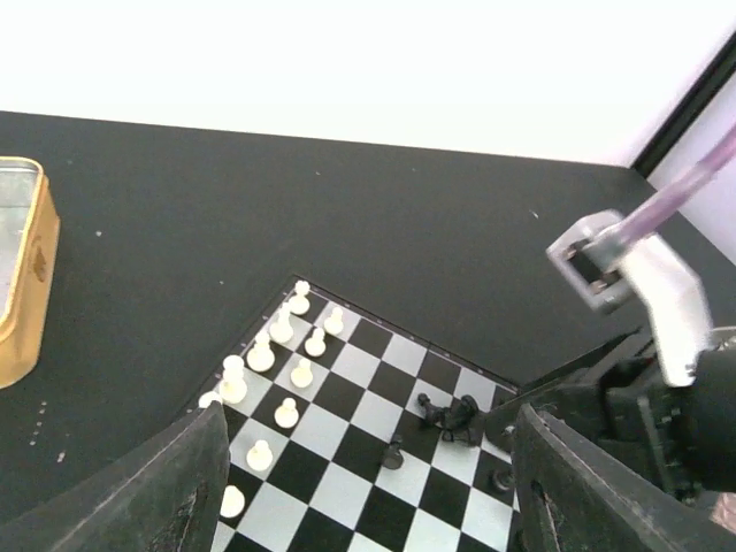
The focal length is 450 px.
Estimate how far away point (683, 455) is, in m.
0.173
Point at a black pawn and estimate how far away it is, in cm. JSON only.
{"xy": [392, 460], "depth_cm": 30.7}
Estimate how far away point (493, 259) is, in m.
0.522
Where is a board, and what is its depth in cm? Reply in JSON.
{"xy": [326, 497], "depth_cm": 28.4}
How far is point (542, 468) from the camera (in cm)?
8.0
